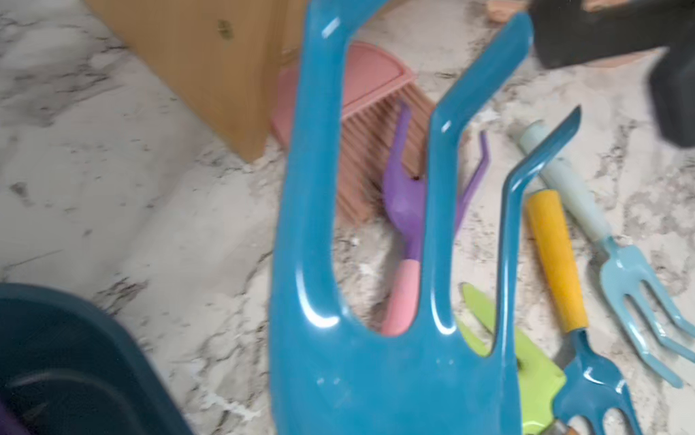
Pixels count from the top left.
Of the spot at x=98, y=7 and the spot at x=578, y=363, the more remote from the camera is the spot at x=98, y=7.
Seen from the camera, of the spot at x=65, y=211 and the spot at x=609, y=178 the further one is the spot at x=609, y=178.
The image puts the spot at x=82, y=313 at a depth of 189 millimeters.
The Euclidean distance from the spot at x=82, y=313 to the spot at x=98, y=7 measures 216 millimeters.
